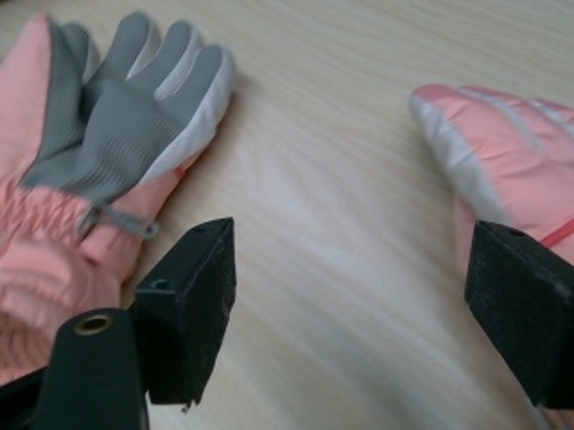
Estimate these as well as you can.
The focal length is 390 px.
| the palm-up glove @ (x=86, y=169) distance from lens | 17.2 cm. |
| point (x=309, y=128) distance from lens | 22.2 cm. |
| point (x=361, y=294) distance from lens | 16.7 cm. |
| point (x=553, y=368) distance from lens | 6.5 cm. |
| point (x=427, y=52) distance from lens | 24.7 cm. |
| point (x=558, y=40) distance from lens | 24.0 cm. |
